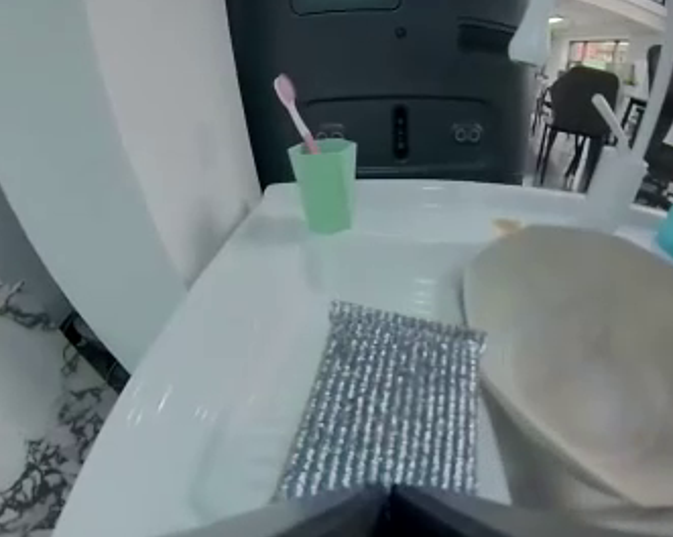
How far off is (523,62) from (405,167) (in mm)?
285

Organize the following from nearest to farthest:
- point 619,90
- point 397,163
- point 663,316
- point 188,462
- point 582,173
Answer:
1. point 188,462
2. point 663,316
3. point 397,163
4. point 619,90
5. point 582,173

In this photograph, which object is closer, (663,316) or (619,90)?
(663,316)

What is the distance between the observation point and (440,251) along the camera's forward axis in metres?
0.321

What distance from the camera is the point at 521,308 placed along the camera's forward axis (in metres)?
0.290

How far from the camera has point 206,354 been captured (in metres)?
0.216

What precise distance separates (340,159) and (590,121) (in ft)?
6.885

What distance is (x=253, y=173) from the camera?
0.471 metres

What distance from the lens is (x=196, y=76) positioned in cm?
32.2

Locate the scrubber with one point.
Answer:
(385, 399)

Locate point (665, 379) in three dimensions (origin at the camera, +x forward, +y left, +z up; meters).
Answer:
(0.202, -0.352, -0.102)

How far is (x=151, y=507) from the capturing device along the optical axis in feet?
0.407

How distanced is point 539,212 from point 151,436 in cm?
47.3

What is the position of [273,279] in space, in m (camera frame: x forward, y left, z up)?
(0.290, 0.059, -0.010)

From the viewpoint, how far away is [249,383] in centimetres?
19.4

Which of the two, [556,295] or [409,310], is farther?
[556,295]

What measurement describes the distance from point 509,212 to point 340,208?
0.221 m

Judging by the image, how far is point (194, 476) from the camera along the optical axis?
13.9 cm
